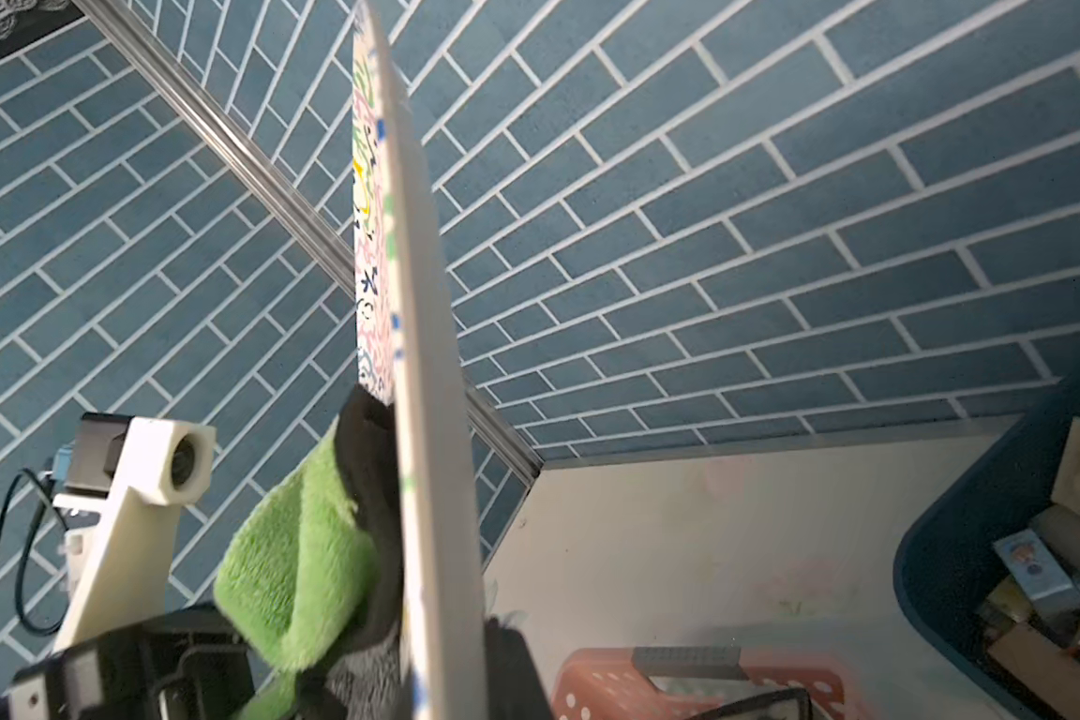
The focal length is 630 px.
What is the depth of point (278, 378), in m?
0.81
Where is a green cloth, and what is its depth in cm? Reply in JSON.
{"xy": [295, 574], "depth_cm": 19.9}
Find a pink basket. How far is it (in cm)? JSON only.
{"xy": [607, 703], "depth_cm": 46.1}
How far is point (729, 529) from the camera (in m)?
0.57
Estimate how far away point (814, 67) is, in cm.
39.3
